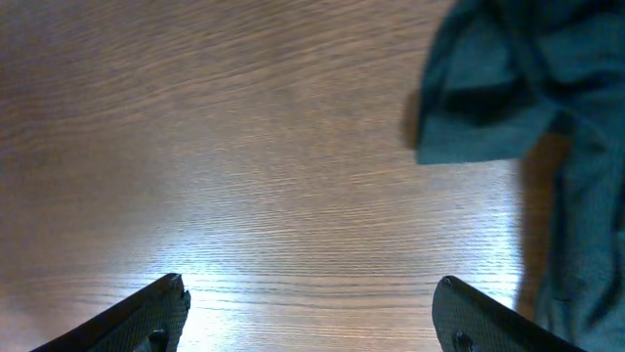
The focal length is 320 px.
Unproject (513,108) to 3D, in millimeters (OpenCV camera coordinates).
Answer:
(97, -32, 150)

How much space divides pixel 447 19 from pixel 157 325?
0.606ft

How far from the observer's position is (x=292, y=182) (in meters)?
0.220

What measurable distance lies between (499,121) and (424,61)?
5.3 cm

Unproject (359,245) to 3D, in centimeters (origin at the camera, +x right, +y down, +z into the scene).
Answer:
(3.5, 5.0, 22.1)

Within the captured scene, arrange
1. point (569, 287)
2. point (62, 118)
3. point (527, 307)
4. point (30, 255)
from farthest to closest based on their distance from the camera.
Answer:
point (30, 255) > point (62, 118) > point (527, 307) > point (569, 287)

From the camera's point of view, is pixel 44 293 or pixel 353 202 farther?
pixel 44 293

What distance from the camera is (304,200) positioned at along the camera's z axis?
22.2 cm

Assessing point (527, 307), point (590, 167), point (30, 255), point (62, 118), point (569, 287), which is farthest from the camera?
point (30, 255)

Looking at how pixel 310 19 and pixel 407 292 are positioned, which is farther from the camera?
pixel 407 292

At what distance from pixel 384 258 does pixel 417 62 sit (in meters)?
0.129

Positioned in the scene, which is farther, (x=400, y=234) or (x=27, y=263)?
(x=27, y=263)

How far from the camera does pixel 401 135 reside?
0.628ft

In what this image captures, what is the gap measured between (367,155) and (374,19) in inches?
3.11

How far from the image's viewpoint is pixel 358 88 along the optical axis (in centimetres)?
18.9

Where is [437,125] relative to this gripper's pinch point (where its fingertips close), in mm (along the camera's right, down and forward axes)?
(67, -61, 70)

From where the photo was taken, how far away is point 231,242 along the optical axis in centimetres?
25.0

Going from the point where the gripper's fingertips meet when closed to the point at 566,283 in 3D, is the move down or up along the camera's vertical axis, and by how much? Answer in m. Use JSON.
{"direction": "down", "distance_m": 0.021}

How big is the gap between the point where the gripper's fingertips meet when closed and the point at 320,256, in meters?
0.140

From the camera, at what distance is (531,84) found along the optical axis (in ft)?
0.460

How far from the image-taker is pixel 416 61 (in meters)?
0.177

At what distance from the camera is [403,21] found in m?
0.173

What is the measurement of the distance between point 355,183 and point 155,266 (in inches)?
7.79

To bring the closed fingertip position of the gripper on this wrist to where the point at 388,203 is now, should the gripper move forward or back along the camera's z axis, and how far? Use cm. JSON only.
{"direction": "forward", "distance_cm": 11.2}

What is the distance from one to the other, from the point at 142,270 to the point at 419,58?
28.5 centimetres

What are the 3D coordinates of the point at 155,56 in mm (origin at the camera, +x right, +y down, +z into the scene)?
(-107, -82, 218)

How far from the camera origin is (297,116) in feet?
0.672
